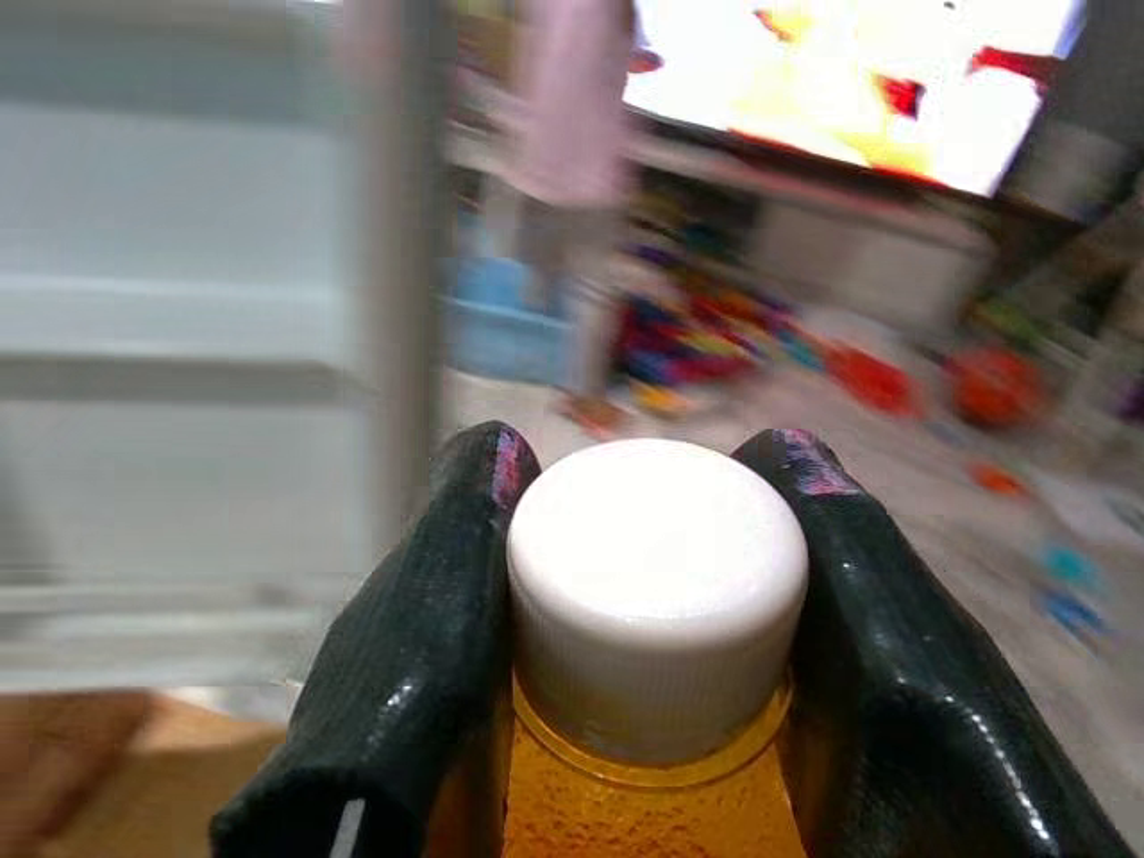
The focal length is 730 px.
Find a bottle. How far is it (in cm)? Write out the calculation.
Pixel: (651, 749)
Endpoints: (516, 647), (788, 649)
Size in pixels = sqrt((788 - 516)**2 + (649 - 647)**2) = 272 px
Actual size ~ 2.5 cm
Distance = focal length * actual size / size in pixels = 730 * 2.5 / 272 = 6.7 cm
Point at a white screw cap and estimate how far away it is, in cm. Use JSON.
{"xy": [656, 571], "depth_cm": 6.4}
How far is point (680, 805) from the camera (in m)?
0.070
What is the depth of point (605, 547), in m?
0.067
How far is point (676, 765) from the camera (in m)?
0.069
